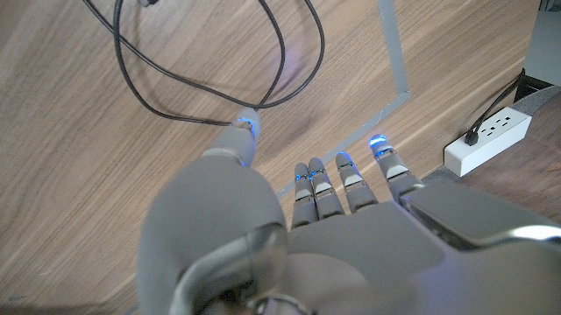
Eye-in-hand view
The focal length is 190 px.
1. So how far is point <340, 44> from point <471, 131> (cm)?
Best guess: 34.9 centimetres.
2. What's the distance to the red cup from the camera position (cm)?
I don't see the red cup anywhere in the frame.
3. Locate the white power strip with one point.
<487, 138>
